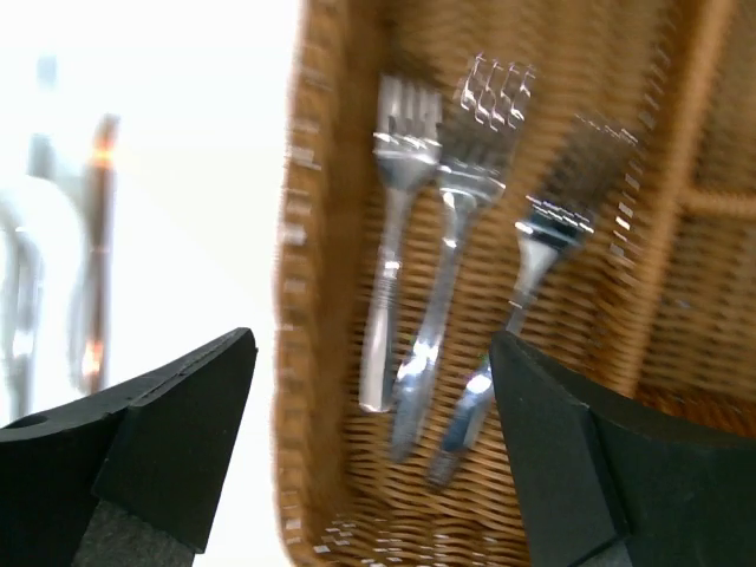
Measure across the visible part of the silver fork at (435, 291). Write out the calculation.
Actual size ≈ 18.3 cm
Endpoints: (391, 442), (501, 66)
Size in pixels = √((501 - 391)² + (442 - 66)²) = 392 px
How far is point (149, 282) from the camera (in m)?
0.256
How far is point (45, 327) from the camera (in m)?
0.276
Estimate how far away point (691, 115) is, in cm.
13.8
